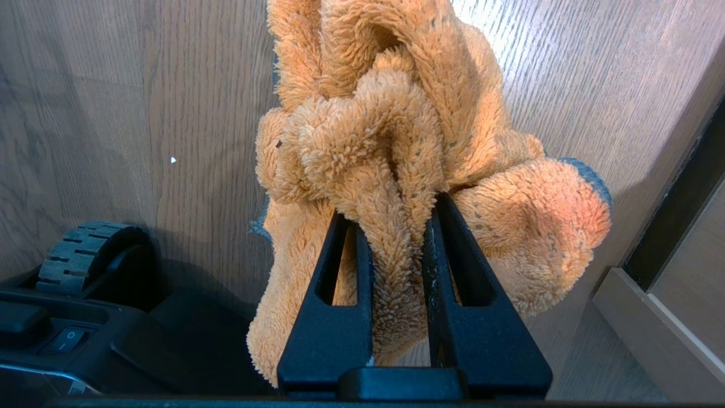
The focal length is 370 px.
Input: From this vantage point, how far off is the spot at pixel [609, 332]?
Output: Approx. 443 mm
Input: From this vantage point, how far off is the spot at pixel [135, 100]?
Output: Approx. 385 mm
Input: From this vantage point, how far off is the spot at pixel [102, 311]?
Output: Approx. 322 mm
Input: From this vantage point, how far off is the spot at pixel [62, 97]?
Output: Approx. 393 mm
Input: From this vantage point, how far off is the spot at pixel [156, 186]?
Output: Approx. 425 mm
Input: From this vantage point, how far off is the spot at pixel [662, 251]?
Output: Approx. 362 mm
